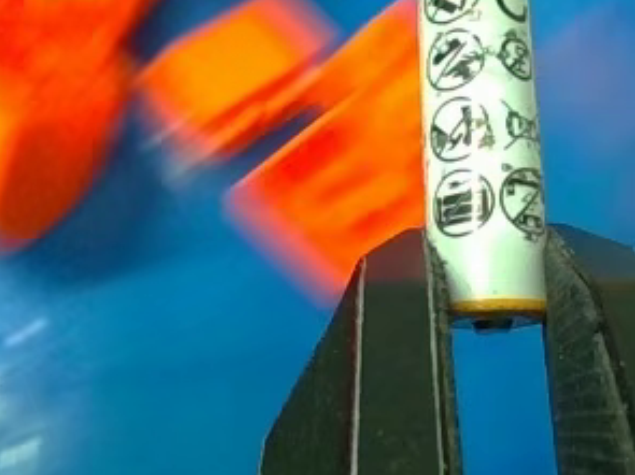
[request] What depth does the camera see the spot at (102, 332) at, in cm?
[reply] Around 15.2 centimeters
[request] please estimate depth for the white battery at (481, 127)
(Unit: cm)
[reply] Around 9.8 centimeters
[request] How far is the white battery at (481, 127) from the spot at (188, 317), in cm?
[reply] Around 7.5 centimeters
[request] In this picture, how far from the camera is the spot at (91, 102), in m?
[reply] Around 0.154 meters
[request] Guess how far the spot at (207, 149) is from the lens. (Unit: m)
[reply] Around 0.166 meters
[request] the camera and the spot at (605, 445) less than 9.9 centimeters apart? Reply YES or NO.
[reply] YES
